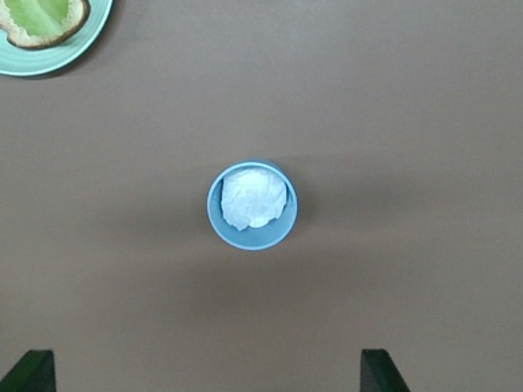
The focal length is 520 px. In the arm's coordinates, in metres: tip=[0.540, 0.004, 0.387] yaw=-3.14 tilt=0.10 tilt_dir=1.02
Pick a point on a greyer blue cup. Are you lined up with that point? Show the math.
Greyer blue cup: at (272, 233)
Where the gripper would land: (251, 166)
Gap right in the picture ≈ 0.020 m
Gap up in the picture ≈ -0.062 m
Picture right, in the arm's axes = (cos(yaw), sin(yaw)) = (cos(-3.14), sin(-3.14)) = (-1.000, -0.002)
Picture up, in the arm's axes = (-sin(yaw), cos(yaw)) = (0.002, -1.000)
Move = gap right * picture right + gap up * picture up = 0.020 * (-1.000, -0.002) + (-0.062) * (0.002, -1.000) = (-0.020, 0.062) m
New position = tip + move = (0.540, 0.004) + (-0.020, 0.062) = (0.520, 0.066) m
Distance to move = sqrt((-0.020)^2 + 0.062^2) = 0.065 m
Lined up (within 0.02 m)? 0.065 >= 0.02, so no
